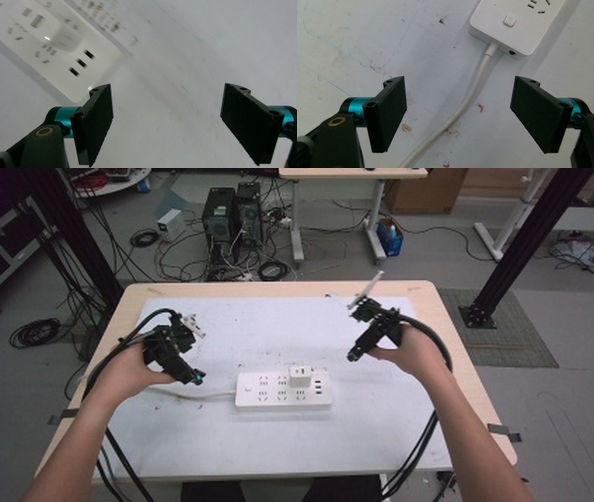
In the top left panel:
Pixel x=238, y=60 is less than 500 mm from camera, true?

yes

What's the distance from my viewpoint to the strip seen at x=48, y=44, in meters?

Approximately 0.196 m.

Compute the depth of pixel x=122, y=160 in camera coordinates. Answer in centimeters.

Maybe 22.8 cm.

